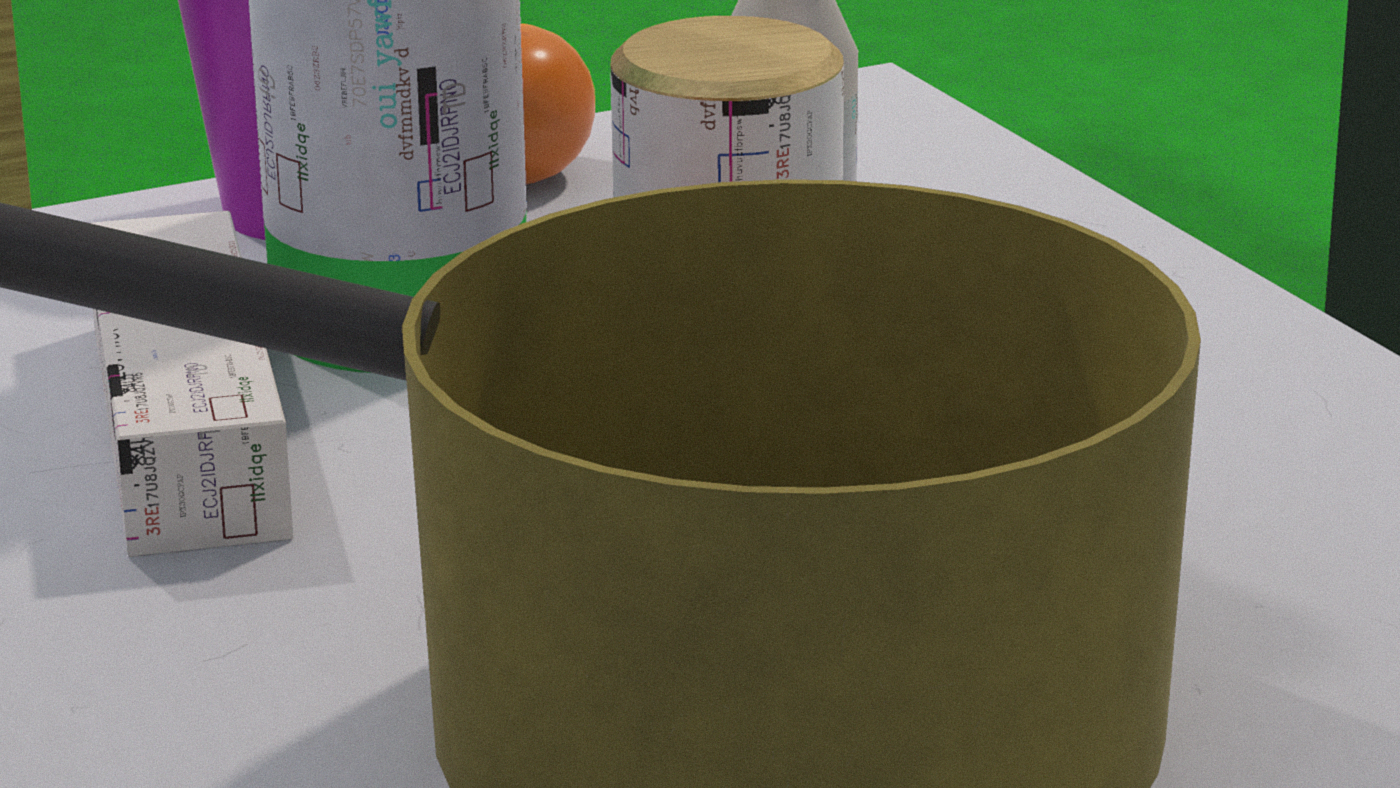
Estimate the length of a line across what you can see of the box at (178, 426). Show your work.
True span ≈ 5.0 cm
Edge pixels: (110, 436), (282, 411)
Span in the image = sqrt((282 - 110)^2 + (436 - 411)^2) = 174 px
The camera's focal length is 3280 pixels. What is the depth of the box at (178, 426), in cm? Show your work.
Distance = focal length * true span / span in the image = 3280 * 5.0 / 174 = 94.3 cm
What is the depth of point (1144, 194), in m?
3.548
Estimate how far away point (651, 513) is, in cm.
74.5
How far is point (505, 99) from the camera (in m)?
1.068
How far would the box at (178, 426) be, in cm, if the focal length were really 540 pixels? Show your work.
Distance = focal length * true span / span in the image = 540 * 5.0 / 174 = 15.5 cm
